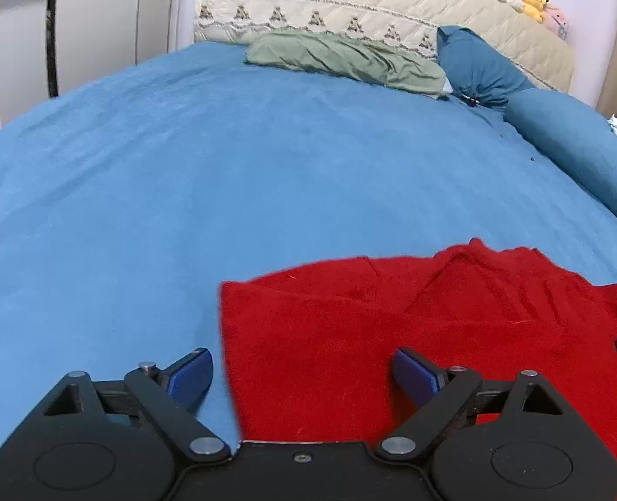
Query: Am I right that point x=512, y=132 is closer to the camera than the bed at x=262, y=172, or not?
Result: No.
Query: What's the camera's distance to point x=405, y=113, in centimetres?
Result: I'd say 60.4 centimetres.
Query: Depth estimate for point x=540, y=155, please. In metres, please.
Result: It's 0.678 metres away.
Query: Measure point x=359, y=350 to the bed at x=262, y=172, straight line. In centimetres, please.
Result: Somewhere around 19.3 centimetres.
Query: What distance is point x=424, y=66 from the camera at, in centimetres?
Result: About 86.9 centimetres.
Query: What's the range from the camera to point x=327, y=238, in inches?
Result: Estimated at 8.9 inches.
